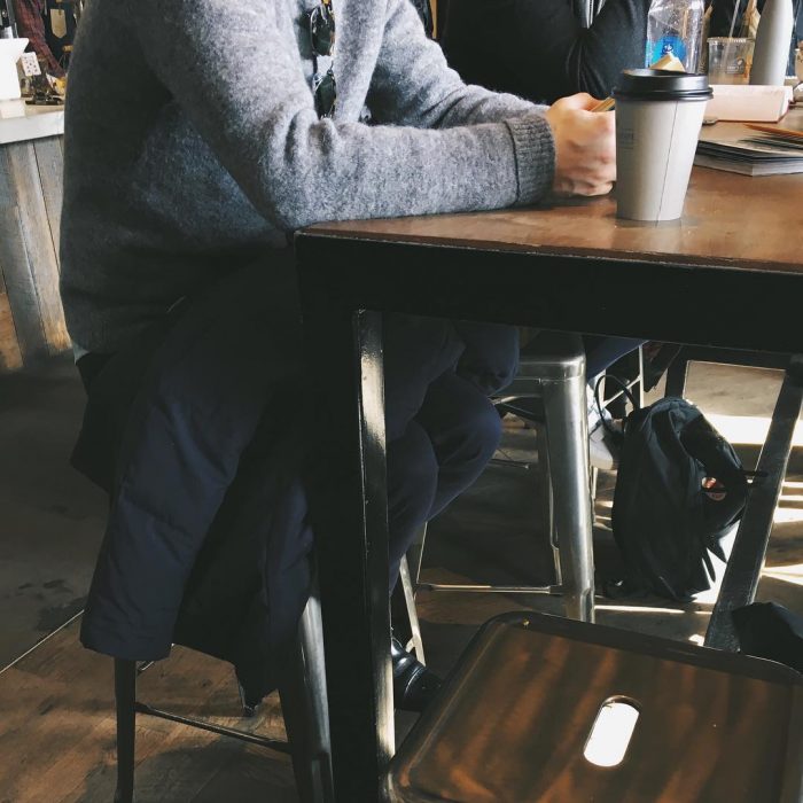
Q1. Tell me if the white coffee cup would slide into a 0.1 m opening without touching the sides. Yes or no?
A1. yes

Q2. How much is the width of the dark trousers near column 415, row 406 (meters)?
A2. 0.33 m

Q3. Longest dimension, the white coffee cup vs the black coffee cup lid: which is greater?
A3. the white coffee cup

